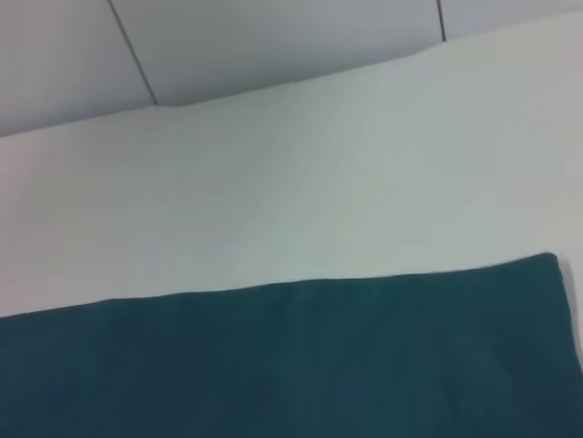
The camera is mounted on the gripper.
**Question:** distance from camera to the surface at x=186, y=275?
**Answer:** 55.5 centimetres.

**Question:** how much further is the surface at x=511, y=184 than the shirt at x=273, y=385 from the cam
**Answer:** 10.2 centimetres.

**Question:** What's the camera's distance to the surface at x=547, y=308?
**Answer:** 40.6 centimetres.

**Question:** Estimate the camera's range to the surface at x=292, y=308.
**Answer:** 47.7 centimetres.

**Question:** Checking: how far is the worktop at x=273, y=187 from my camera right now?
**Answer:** 63.6 centimetres.

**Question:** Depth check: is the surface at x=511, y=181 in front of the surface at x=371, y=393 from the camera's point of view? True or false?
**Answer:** False.

